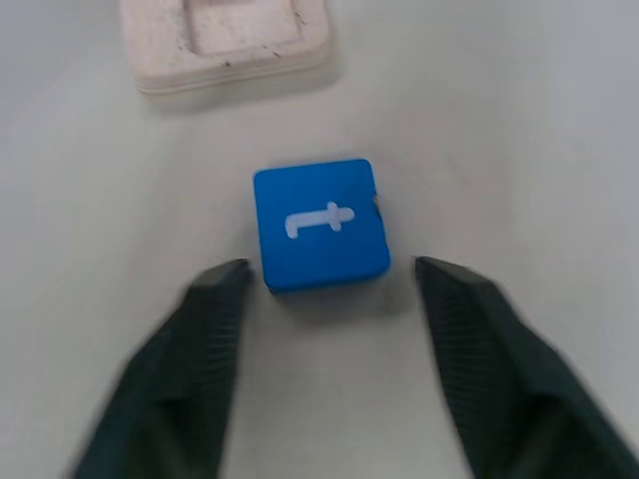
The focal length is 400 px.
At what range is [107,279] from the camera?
11.5 cm

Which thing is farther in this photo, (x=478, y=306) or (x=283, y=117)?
(x=283, y=117)

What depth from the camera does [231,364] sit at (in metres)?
0.083

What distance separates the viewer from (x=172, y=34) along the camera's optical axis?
0.123 metres

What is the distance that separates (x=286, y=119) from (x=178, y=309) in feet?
0.257

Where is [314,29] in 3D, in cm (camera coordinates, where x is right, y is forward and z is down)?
(0.0, 12.7, -6.8)

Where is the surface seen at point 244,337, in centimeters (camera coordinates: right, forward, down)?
(-2.0, 11.0, 2.7)

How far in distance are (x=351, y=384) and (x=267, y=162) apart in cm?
7.1

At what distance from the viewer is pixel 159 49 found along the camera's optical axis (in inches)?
4.79

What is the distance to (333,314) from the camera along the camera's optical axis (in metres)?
0.113

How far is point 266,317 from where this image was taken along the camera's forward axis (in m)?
0.112

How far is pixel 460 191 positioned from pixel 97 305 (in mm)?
116

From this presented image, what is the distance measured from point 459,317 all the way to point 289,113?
0.087 m

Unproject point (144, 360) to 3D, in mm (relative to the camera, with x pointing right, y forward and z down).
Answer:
(-29, 68, 21)

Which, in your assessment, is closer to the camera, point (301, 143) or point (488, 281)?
point (488, 281)

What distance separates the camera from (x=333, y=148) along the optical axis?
128mm

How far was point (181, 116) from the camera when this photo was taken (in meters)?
0.130

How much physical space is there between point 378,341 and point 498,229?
5.2 centimetres

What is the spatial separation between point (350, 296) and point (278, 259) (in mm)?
26

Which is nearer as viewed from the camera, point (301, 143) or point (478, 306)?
point (478, 306)

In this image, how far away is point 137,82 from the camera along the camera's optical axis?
0.407 ft
